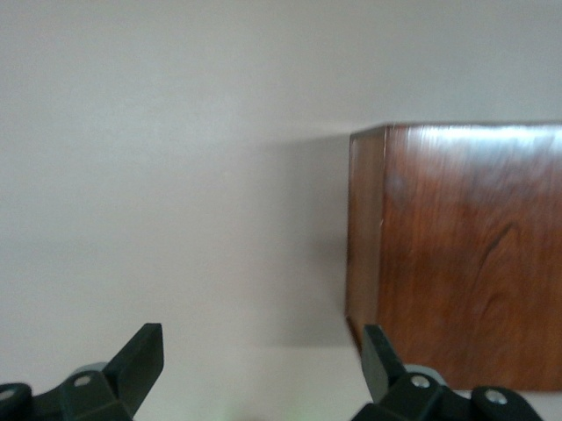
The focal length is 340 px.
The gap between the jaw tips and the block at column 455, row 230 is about 33 centimeters.
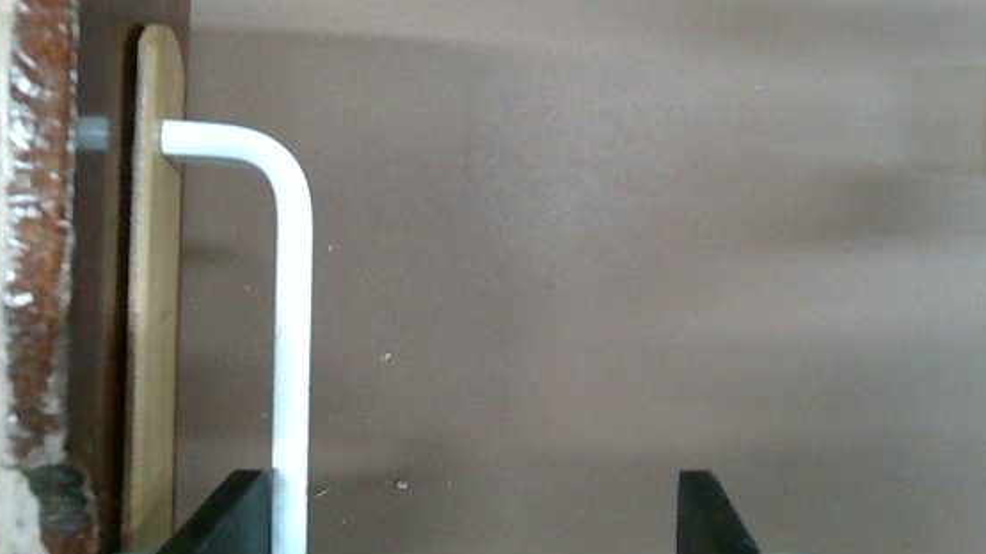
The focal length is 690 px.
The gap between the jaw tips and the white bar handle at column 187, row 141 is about 10 centimeters.
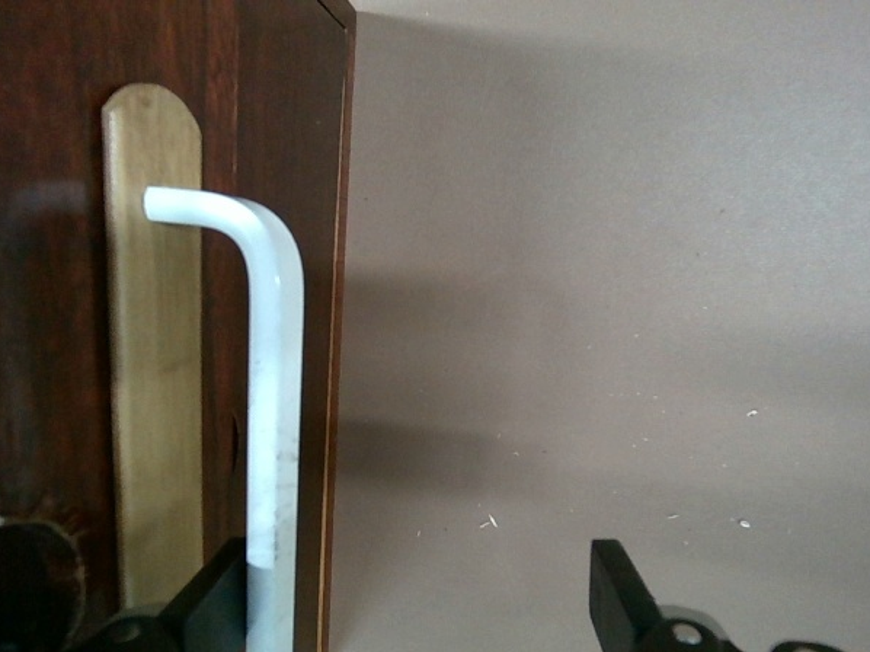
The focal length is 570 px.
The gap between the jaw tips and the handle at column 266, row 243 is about 10 centimeters.
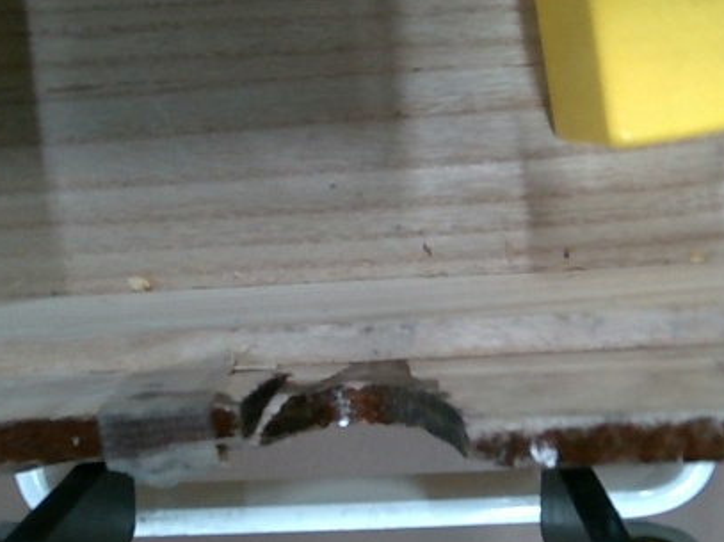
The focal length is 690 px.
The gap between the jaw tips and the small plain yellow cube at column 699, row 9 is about 13 centimeters.
